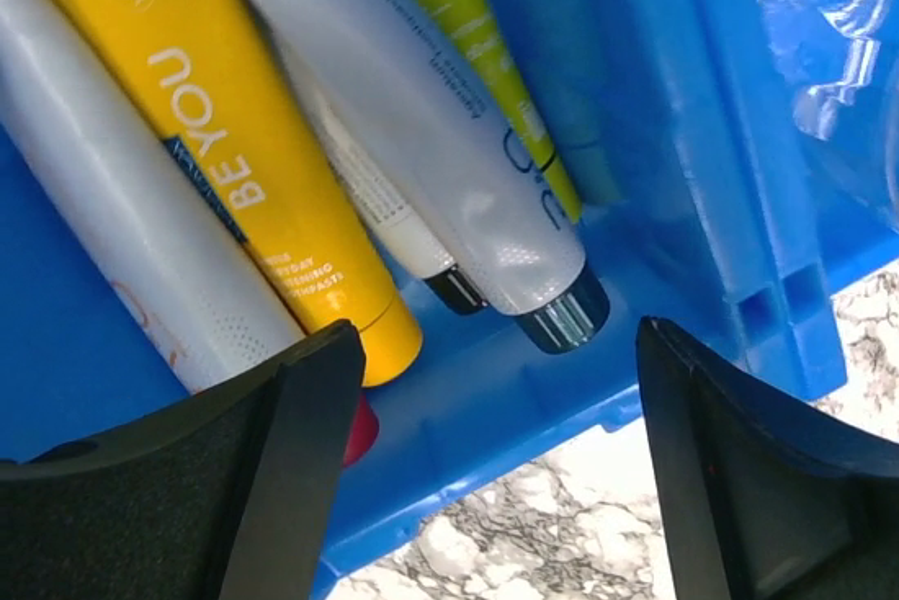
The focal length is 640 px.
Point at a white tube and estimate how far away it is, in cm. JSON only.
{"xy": [412, 102], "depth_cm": 14.7}
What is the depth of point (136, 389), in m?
0.163
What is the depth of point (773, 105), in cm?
10.9
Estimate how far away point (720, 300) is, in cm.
13.0
